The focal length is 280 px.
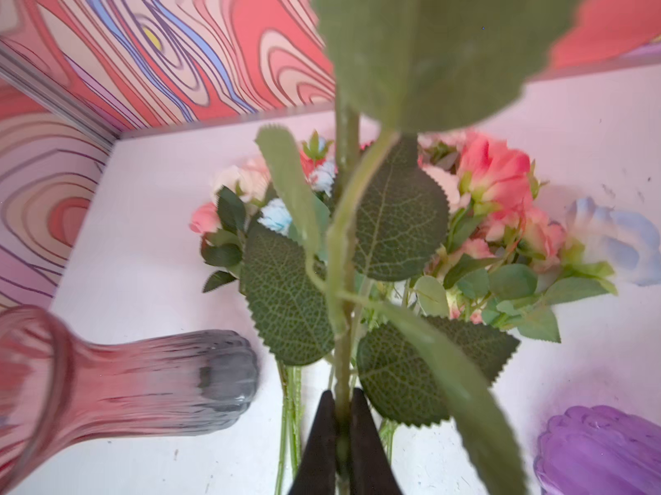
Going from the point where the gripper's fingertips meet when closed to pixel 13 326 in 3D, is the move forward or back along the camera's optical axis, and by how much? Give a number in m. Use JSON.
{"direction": "forward", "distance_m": 0.073}

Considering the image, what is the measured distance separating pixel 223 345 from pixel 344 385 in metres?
0.246

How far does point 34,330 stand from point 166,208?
355mm

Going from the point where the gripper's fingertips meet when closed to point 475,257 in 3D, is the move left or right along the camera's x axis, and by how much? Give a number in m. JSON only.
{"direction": "right", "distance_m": 0.134}

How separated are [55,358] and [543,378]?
0.370 meters

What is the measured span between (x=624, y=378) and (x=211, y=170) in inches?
22.60

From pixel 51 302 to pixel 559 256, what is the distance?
0.803 meters

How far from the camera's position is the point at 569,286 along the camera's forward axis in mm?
240

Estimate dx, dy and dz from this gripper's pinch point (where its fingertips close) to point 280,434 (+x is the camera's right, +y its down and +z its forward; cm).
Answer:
(-5.7, 14.5, 21.6)

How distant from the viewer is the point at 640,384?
234 mm

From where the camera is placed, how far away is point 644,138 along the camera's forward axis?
11.60 inches

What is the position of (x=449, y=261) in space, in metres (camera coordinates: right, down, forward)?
(0.117, 0.013, 0.269)

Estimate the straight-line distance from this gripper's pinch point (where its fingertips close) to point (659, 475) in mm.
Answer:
191

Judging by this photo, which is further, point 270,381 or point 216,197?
point 216,197

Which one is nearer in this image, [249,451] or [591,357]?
[591,357]

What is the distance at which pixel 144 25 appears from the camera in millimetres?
408

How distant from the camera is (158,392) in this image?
0.730 ft

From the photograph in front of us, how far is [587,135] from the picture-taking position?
0.314m

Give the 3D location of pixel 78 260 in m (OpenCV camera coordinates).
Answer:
(-0.451, 0.021, 0.509)

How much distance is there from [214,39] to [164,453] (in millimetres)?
529

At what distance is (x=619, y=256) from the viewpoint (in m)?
0.218

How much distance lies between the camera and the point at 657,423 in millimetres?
223

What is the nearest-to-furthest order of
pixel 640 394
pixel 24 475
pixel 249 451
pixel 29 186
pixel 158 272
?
pixel 24 475
pixel 640 394
pixel 249 451
pixel 158 272
pixel 29 186

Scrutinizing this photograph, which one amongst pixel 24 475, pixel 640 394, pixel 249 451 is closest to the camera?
pixel 24 475

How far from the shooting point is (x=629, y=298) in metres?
0.255

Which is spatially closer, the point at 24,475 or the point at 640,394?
the point at 24,475

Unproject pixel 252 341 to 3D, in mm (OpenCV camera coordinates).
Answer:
(-99, 113, 356)
